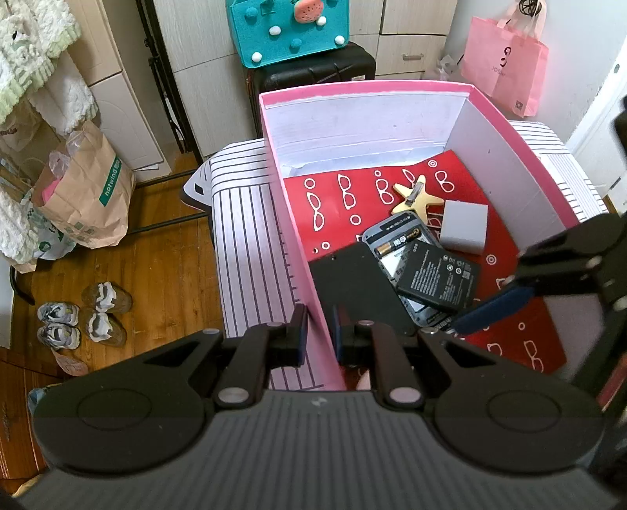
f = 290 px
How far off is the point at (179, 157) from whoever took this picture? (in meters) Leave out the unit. 1.186
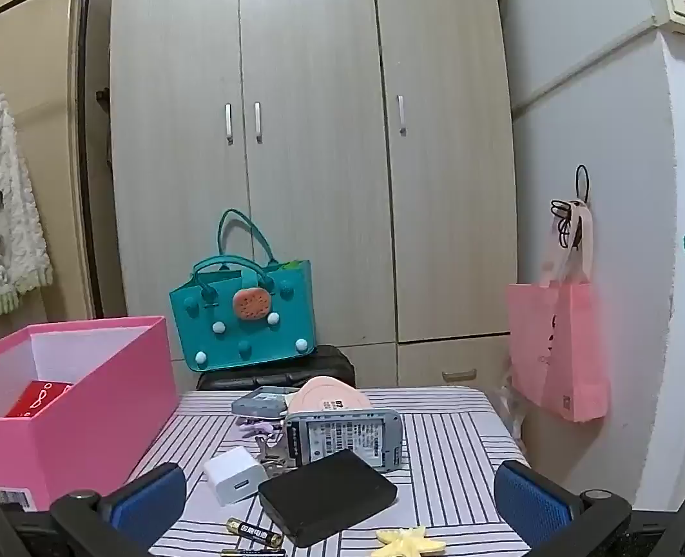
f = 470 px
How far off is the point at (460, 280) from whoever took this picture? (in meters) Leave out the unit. 1.261
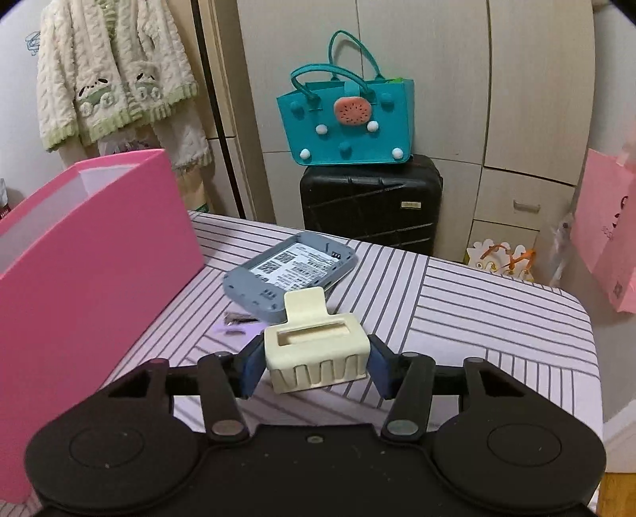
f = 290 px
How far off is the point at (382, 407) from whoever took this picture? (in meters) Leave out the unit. 0.148
